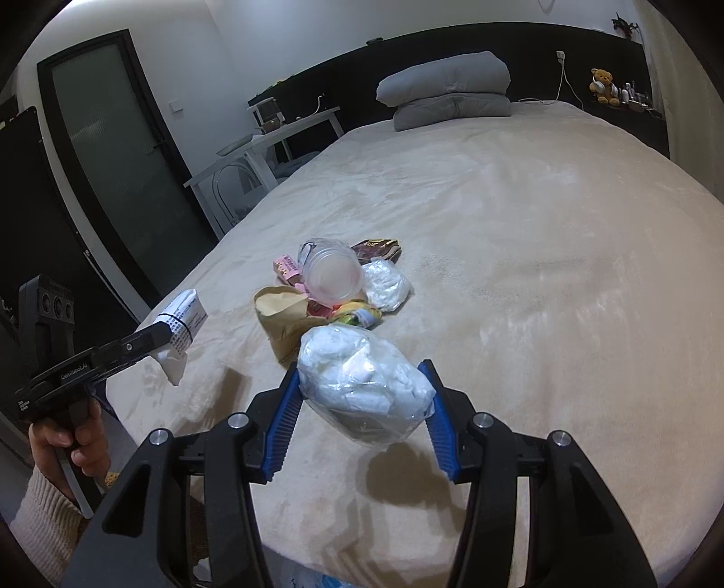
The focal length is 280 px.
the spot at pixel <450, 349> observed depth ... 229 millimeters
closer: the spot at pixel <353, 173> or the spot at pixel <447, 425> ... the spot at pixel <447, 425>
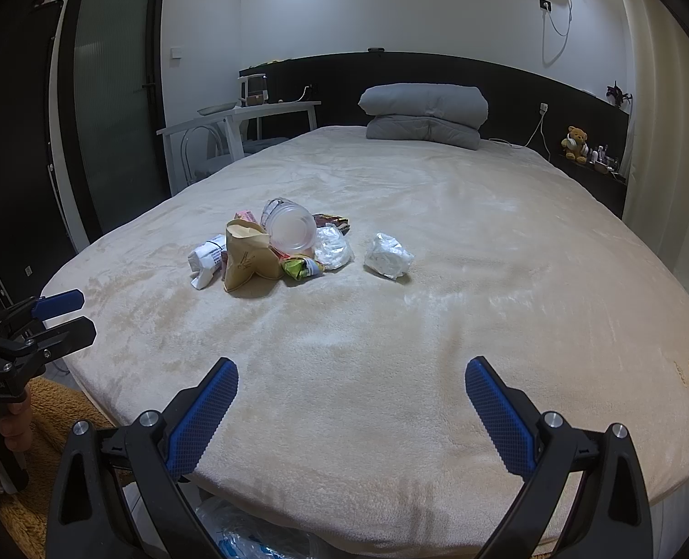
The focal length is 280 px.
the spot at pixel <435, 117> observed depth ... 1217 millimeters
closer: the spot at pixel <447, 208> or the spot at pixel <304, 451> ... the spot at pixel <304, 451>
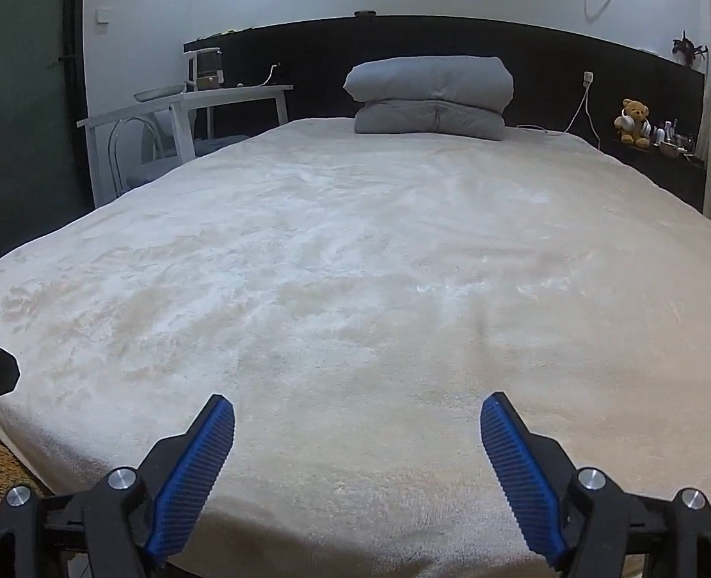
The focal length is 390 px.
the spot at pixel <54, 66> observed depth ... 1092 millimeters
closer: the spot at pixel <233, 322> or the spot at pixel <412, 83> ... the spot at pixel <233, 322>
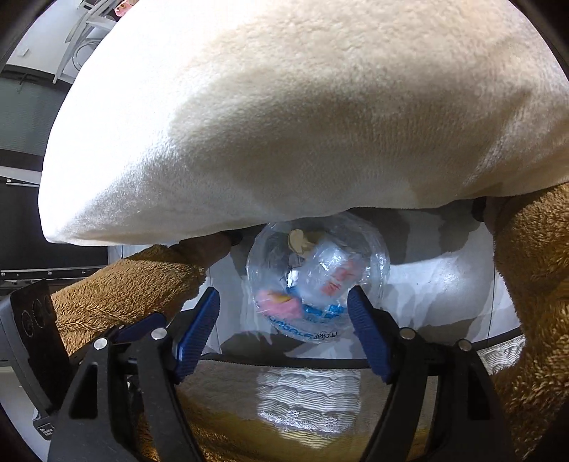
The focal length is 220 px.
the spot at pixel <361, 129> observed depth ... 67 millimeters
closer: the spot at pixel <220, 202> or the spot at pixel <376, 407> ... the spot at pixel <220, 202>
